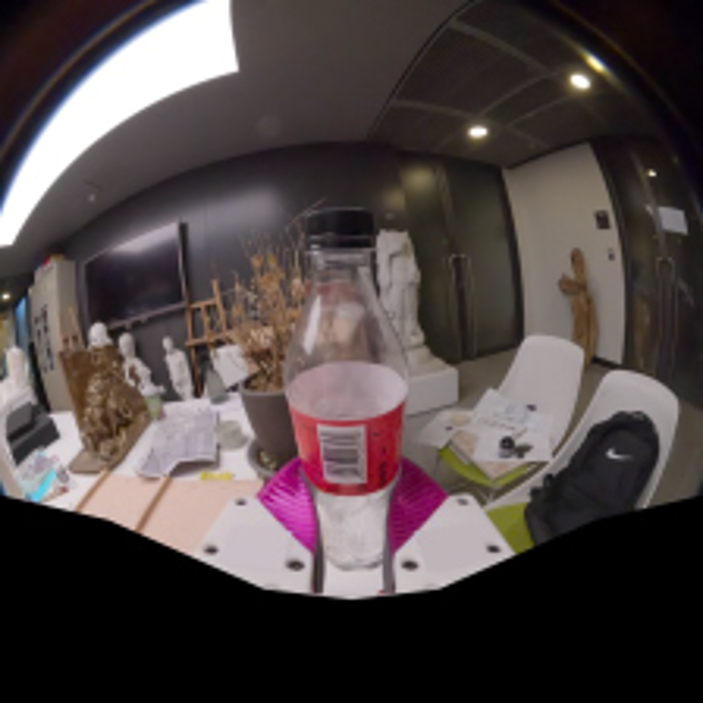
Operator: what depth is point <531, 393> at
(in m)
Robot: Roughly 1.016 metres from the viewpoint.
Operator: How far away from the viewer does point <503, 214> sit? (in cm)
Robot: 301.2 centimetres or so.
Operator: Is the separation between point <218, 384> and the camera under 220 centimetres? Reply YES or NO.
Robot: YES
